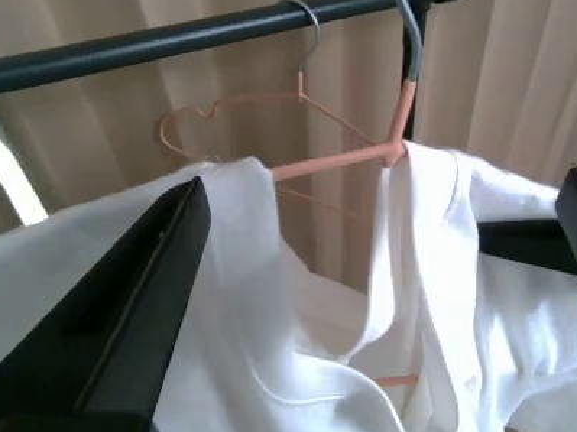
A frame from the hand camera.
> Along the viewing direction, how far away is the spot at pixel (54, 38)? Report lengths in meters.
It's about 0.513m away.
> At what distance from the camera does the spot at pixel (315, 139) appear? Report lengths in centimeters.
Looks like 75.8cm.
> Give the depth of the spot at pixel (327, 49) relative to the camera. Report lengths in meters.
Around 0.669m.
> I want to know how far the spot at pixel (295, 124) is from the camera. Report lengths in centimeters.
About 73.2cm.
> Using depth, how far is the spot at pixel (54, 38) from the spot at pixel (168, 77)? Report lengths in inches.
Just about 5.1in.
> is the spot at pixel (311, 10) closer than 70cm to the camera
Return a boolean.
true
